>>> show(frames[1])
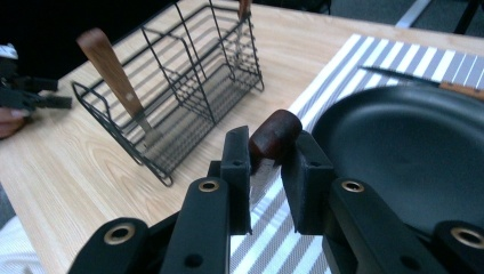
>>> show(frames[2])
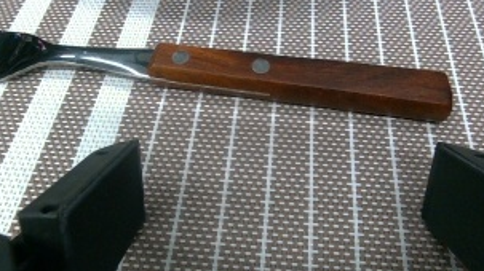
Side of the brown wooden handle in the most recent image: right.
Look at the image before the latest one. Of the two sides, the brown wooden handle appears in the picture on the left.
